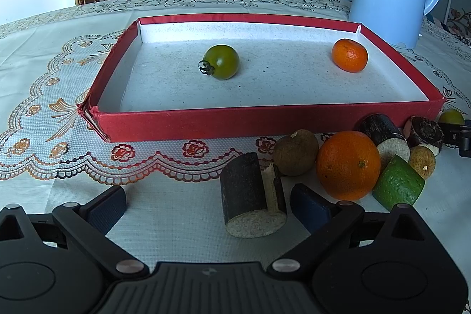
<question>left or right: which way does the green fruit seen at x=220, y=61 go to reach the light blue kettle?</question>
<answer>right</answer>
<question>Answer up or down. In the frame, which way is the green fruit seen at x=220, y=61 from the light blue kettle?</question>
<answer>down</answer>
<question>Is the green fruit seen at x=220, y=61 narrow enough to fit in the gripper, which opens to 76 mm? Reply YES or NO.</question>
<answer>YES</answer>
